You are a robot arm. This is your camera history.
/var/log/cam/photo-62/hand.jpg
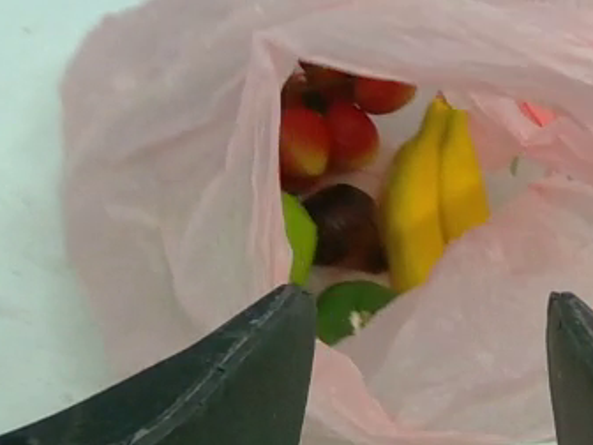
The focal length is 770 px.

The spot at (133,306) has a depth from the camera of 16.2 in.
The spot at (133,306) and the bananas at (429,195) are 6.6 in apart.
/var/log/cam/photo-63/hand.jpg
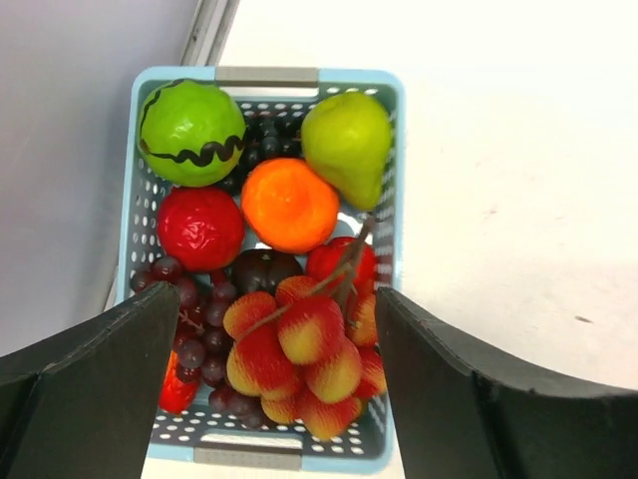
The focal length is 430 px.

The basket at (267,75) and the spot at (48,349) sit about 11.2 in from each other.
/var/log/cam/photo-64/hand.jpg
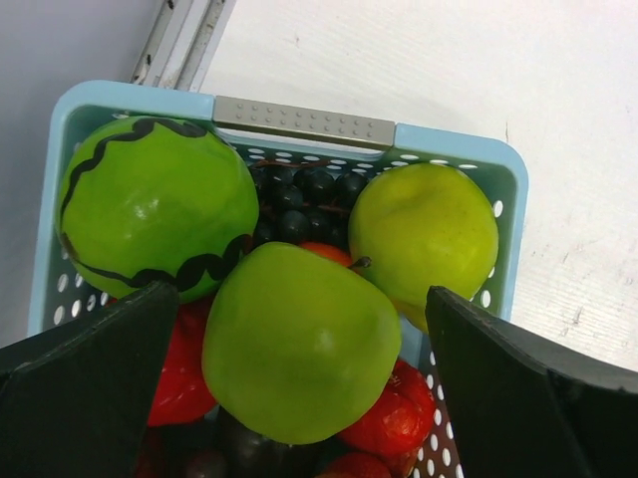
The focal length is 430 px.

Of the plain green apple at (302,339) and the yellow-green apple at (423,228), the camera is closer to the plain green apple.
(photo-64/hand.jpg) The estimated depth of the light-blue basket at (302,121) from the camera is 7.3 in.
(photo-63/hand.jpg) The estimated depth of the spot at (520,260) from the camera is 15.9 in.
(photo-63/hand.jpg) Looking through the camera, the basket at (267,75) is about 12.9 in away.
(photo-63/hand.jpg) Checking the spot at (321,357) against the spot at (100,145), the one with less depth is the spot at (321,357).
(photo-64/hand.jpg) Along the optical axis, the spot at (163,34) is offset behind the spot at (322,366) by 5.5 in.
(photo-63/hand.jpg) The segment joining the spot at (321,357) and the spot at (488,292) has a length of 8.7 in.
